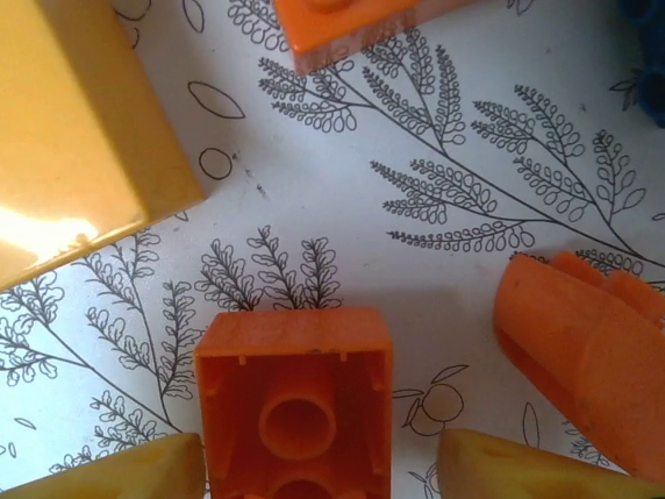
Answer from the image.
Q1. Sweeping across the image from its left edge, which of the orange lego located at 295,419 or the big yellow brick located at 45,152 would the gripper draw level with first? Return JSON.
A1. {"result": "the big yellow brick"}

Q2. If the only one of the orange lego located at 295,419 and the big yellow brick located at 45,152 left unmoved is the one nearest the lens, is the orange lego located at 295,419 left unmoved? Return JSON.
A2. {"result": "no"}

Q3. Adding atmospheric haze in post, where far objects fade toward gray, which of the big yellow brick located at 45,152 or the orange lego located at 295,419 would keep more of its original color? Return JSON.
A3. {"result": "the big yellow brick"}

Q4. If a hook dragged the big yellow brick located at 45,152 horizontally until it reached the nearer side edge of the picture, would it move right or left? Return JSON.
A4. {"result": "left"}

